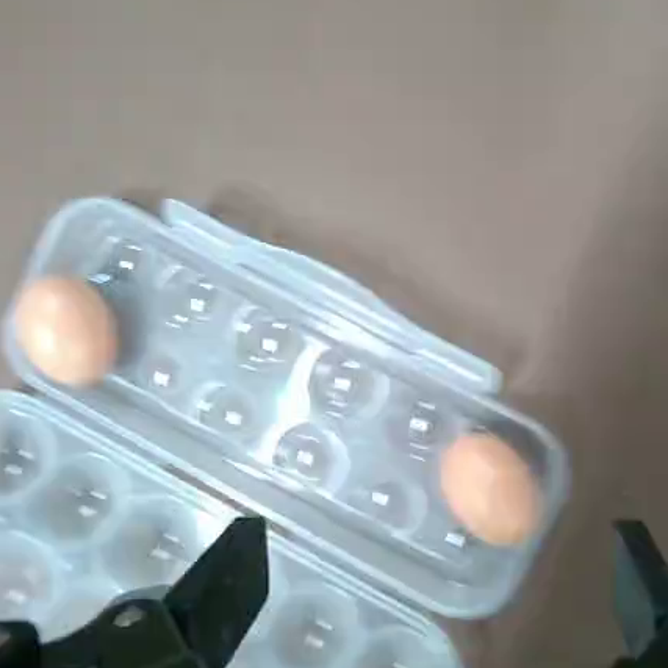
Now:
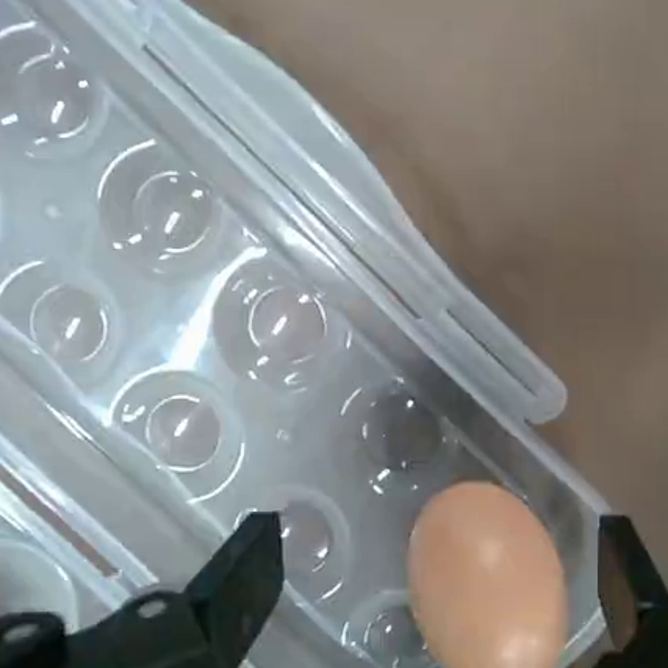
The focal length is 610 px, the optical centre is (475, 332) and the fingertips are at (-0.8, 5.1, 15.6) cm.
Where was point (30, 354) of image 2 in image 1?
[215, 437]
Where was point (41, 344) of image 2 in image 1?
[219, 430]
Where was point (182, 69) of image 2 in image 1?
[260, 269]
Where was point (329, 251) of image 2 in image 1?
[359, 337]
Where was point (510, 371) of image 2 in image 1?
[466, 369]
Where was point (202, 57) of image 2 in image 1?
[270, 260]
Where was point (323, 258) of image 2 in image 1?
[357, 342]
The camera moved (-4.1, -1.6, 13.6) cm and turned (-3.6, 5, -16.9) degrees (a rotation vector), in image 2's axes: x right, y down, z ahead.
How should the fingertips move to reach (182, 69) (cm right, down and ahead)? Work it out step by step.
Match in image 1: (260, 269)
Lens distortion: small
Corrected for the turn = (260, 269) rotated by (3.6, -5, 16.9) degrees = (231, 157)
Disparity in y = 157 − 69 = 88 px
Pixels from centre = 157 − 332 = -175 px
Depth = (focal length × move down − pixels from centre × move ahead) ÷ disparity = (610 × (-1.6) − (-175) × 13.6) ÷ 88 = (-976 − (-2380)) ÷ 88 = 1404 ÷ 88 = 16.0 cm
Right of the camera = (x − centre x) × depth ÷ focal length = (182 − 475) × 16.0 ÷ 610 = -7.7 cm
Down from the camera = (y − centre y) × depth ÷ focal length = (69 − 332) × 16.0 ÷ 610 = -6.9 cm
From the fingertips = (right, down, depth) − fingertips = (-7.7, -6.9, 16.0) − (-0.8, 5.1, 15.6) = (-6.9, -12.0, 0.4) cm
Between the fingers? no
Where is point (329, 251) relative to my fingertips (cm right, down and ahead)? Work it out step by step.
Match in image 1: (359, 337)
Lens distortion: small
Corrected for the turn = (359, 337) rotated by (3.6, -5, 16.9) degrees = (312, 256)
Disparity in x = 312 − 329 = -17 px
Pixels from centre = 312 − 475 = -163 px
Depth = (focal length × move right − pixels from centre × move ahead) ÷ disparity = (610 × (-4.1) − (-163) × 13.6) ÷ (-17) = (-2501 − (-2216.8)) ÷ (-17) = -284.2 ÷ (-17) = 16.7 cm
Right of the camera = (x − centre x) × depth ÷ focal length = (329 − 475) × 16.7 ÷ 610 = -4.0 cm
Down from the camera = (y − centre y) × depth ÷ focal length = (251 − 332) × 16.7 ÷ 610 = -2.2 cm
From the fingertips = (right, down, depth) − fingertips = (-4.0, -2.2, 16.7) − (-0.8, 5.1, 15.6) = (-3.2, -7.3, 1.1) cm
Between the fingers? no
